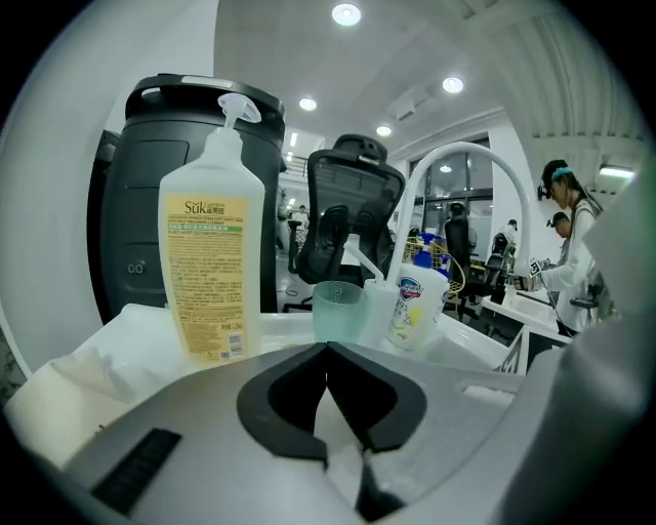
Q: Please verify whether the lens is less than 4 inches from the pale green cup at (339,312).
A: No.
Q: How far back from the lens is the white soap bottle at (416,306)? Roughly is fine.
A: About 9 inches.
Q: Tell me how far it is between the white soap bottle at (416,306) and pixel (312,191). Roughly is fine.
A: About 26 inches.
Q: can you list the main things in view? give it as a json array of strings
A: ["pump bottle with a yellow label", "pale green cup", "white bottle with a blue pump", "white curved faucet", "white sink", "black mesh office chair", "large black bin or case", "ceiling lights", "people in the background"]
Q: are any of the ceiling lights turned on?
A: yes, several are on
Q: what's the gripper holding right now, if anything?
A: nothing
